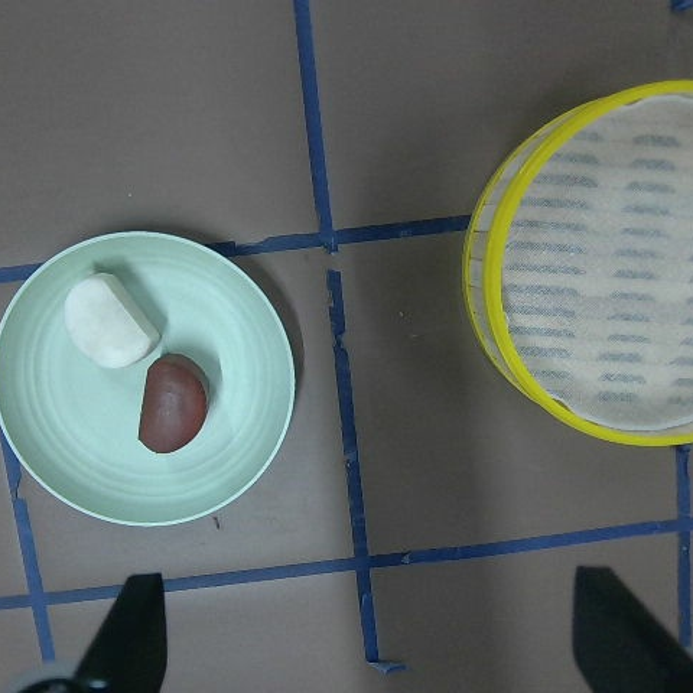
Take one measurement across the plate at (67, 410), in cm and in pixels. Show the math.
Actual size ≈ 20.1 cm
Opposite edges: (142, 231), (142, 524)
Size in pixels = 524 - 231 = 293 px
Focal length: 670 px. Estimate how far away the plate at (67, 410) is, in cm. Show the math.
Depth = focal length · actual size / size in pixels = 670 · 20.1 / 293 = 46.0 cm
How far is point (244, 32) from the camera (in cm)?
43.5
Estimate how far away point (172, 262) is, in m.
0.447
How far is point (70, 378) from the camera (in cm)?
46.4
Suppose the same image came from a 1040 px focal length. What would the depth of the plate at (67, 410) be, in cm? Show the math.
Depth = focal length · actual size / size in pixels = 1040 · 20.1 / 293 = 71.3 cm
